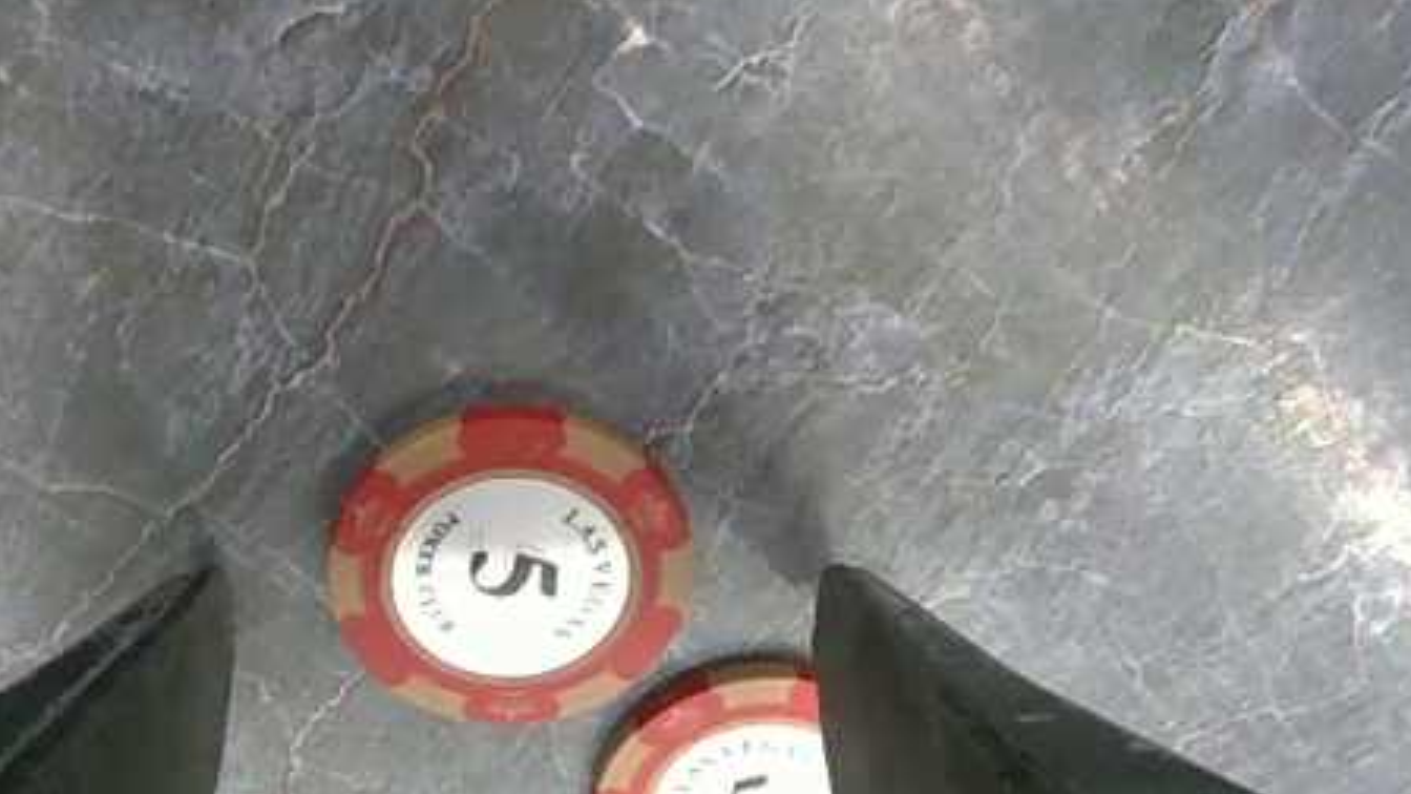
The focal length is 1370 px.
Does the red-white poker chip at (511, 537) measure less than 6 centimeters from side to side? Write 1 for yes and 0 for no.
1

